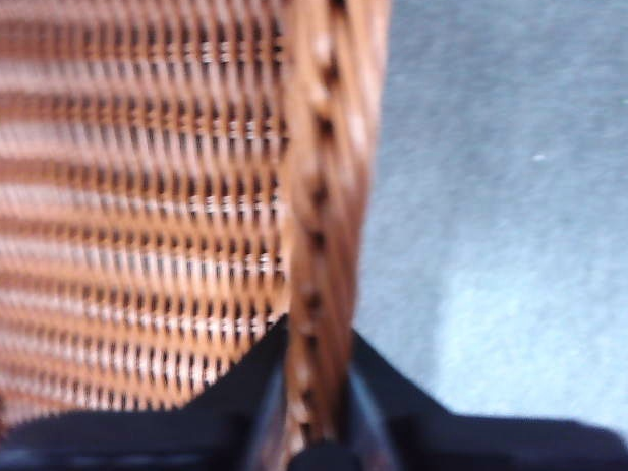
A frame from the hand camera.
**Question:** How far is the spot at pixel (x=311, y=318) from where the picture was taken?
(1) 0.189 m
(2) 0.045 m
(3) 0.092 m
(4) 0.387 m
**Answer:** 3

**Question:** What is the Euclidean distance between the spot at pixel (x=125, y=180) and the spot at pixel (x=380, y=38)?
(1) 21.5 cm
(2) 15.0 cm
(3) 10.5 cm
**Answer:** 3

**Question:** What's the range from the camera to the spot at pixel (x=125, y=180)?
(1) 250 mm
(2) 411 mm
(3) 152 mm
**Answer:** 3

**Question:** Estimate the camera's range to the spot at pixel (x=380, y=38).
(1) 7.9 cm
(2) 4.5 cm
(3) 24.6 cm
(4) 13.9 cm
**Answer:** 1

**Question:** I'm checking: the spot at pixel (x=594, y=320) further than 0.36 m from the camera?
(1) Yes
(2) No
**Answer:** 2

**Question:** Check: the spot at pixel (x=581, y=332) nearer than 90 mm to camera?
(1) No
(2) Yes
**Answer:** 1

